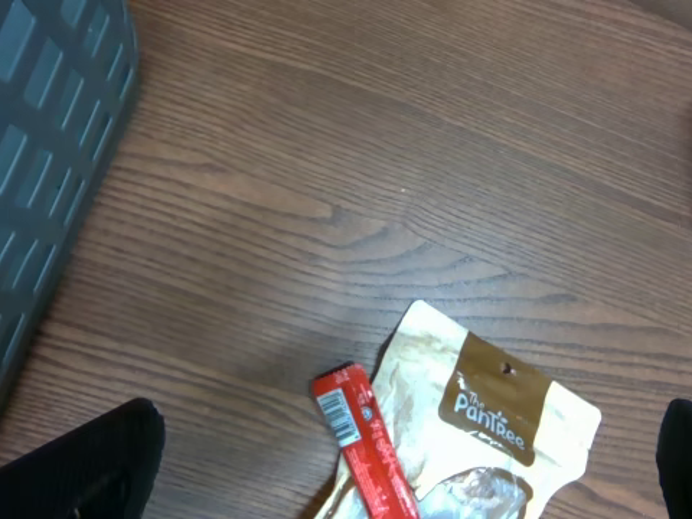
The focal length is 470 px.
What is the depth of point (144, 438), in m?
0.090
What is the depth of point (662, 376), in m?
0.346
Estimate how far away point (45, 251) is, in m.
0.225
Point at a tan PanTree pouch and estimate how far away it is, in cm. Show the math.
Pixel: (492, 430)
Opposite edges: (375, 380), (556, 489)
Size in pixels = sqrt((556 - 375)^2 + (489 - 380)^2) = 211 px
Actual size: about 13.6 cm
Distance = focal length * actual size / size in pixels = 470 * 13.6 / 211 = 30.3 cm
